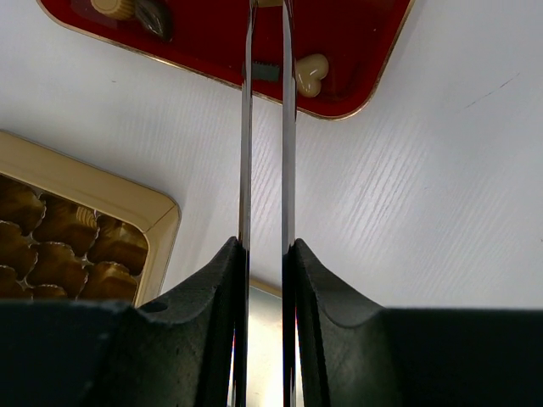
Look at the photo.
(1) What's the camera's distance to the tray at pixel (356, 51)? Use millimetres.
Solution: 224
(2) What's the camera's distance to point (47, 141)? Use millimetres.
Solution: 273
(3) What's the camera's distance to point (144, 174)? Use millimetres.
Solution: 274
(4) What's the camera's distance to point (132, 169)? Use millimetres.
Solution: 274
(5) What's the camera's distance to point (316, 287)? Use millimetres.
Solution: 88
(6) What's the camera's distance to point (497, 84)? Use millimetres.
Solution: 223
